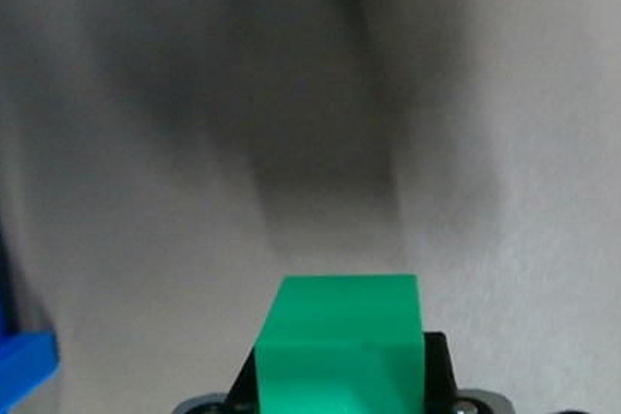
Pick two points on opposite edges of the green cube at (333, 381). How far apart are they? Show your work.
Physical size: about 3.5 cm
Endpoints: (257, 381), (423, 381)
Apparent size = 423 - 257 = 166 px
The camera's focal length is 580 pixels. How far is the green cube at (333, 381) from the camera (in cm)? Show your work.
Depth = focal length * physical size / apparent size = 580 * 3.5 / 166 = 12.2 cm
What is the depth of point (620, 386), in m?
0.221
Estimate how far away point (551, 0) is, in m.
0.211
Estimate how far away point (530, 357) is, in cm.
22.2
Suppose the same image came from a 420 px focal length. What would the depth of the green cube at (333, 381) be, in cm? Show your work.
Depth = focal length * physical size / apparent size = 420 * 3.5 / 166 = 8.9 cm
